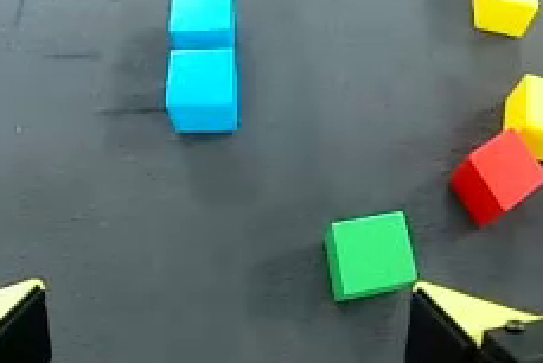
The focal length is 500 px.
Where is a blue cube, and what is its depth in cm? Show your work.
Pixel: (200, 74)
Opposite edges: (202, 51), (202, 131)
Size in pixels = 131 - 51 = 80 px
Actual size ≈ 3.8 cm
Distance from the camera = focal length · actual size / size in pixels = 500 · 3.8 / 80 = 23.8 cm
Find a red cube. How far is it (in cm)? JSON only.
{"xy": [501, 169], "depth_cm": 19.4}
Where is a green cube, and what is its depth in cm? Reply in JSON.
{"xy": [371, 252], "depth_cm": 18.5}
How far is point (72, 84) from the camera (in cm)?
26.9
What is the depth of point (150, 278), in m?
0.216
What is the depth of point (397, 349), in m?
0.191
